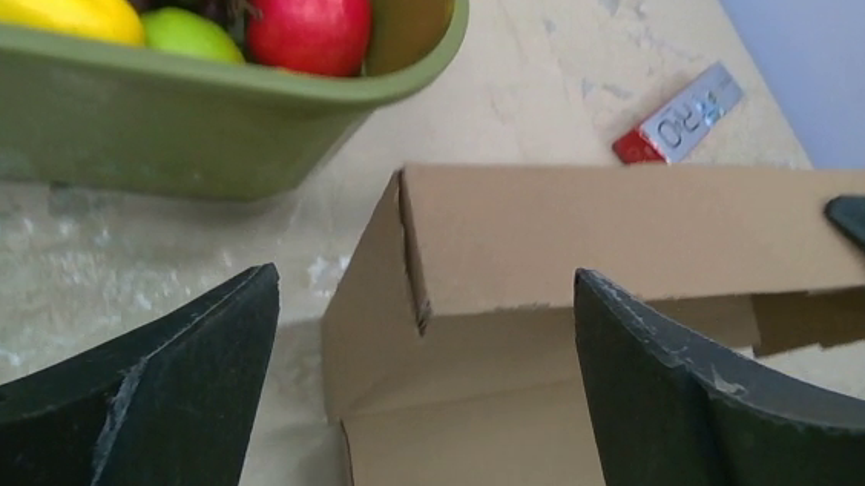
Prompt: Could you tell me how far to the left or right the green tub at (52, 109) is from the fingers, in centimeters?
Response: Left: 14.4 centimeters.

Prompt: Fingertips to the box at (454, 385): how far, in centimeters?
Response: Approximately 23.0 centimeters.

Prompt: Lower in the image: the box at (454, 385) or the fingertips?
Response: The box at (454, 385).

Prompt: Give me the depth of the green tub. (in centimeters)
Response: Approximately 22.5 centimeters.

